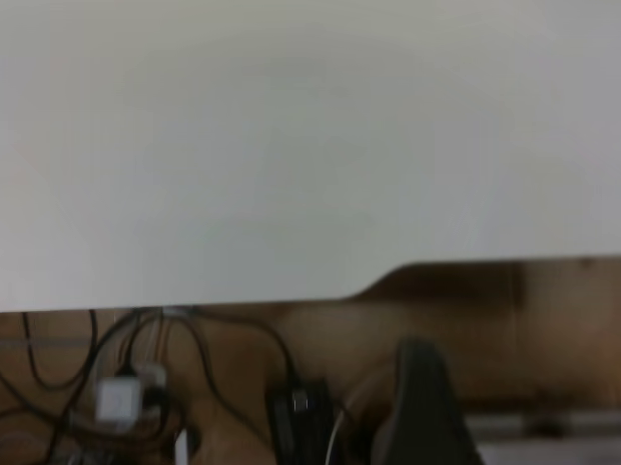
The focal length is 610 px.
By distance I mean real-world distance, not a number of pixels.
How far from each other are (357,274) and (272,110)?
143 millimetres

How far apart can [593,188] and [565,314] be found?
97.1 centimetres

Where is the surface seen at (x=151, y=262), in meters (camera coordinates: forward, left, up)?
(0.463, 0.119, -0.023)

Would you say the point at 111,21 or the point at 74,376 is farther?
the point at 74,376

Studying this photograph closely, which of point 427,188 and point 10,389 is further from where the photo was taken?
point 10,389

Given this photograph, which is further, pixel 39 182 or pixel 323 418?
pixel 323 418

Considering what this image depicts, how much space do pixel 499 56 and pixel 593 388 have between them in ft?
3.56

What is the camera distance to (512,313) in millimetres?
1356

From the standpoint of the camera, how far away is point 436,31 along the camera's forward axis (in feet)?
1.58

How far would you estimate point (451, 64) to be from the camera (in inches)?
18.94

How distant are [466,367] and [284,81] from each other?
102.5cm

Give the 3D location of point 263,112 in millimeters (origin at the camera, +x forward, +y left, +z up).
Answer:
(475, 36, 93)

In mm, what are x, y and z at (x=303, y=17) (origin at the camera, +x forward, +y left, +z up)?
(483, 5, 168)

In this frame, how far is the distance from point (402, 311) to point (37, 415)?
82.5cm

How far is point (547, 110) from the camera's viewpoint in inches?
18.85

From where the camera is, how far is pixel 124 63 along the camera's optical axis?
477 millimetres

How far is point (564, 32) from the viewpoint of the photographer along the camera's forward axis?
1.589ft

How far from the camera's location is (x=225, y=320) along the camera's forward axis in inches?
53.04

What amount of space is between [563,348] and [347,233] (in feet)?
3.46

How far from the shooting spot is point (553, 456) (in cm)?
114.6

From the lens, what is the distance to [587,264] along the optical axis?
1.37 m
